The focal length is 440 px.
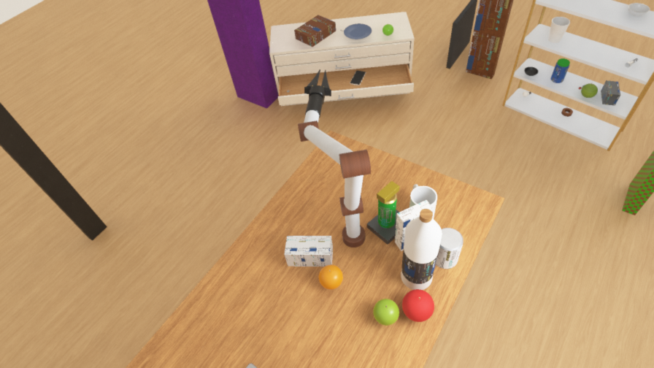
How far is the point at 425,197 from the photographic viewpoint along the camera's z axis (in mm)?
1349

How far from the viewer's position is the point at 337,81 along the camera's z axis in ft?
9.423

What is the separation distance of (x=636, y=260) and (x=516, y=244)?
545 mm

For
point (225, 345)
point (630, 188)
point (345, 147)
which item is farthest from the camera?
point (630, 188)

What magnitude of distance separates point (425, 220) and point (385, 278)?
31.9 cm

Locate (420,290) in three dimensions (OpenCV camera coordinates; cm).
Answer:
(24.7, 28.1, 114.7)

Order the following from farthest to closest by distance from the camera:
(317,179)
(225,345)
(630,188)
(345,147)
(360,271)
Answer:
(630,188), (317,179), (360,271), (225,345), (345,147)

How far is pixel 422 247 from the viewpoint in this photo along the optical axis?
1042 millimetres

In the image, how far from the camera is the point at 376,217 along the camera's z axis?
4.462 ft

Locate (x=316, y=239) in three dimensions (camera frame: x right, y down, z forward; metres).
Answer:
(-0.031, 0.161, 1.274)

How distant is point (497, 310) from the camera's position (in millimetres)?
2008

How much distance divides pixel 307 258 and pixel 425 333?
14.95 inches

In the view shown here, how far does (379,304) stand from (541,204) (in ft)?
5.221

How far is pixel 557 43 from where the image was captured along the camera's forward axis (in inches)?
95.78

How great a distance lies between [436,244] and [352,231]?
0.299 m

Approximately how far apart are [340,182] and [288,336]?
1.780 ft

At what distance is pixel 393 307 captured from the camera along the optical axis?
1.136 m

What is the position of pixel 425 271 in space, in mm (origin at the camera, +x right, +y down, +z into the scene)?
(256, 230, 1139)

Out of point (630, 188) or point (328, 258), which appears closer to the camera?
point (328, 258)

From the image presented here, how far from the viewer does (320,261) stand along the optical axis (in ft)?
4.171

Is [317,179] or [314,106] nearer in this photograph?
[314,106]

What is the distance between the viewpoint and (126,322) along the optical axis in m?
2.130
